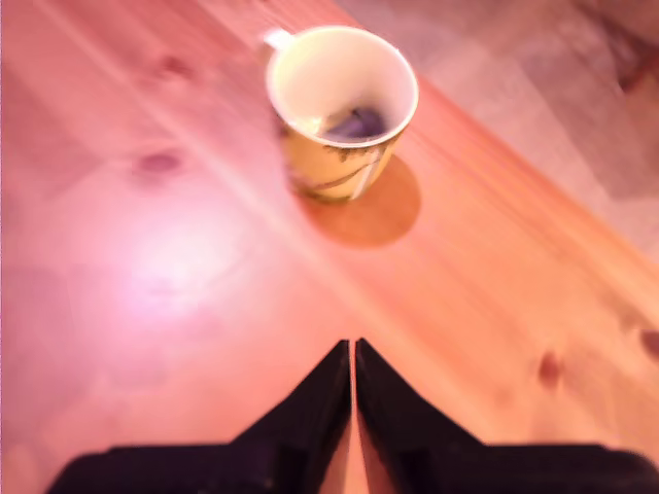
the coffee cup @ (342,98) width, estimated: 81 millimetres
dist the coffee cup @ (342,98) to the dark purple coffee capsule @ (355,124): 25 millimetres
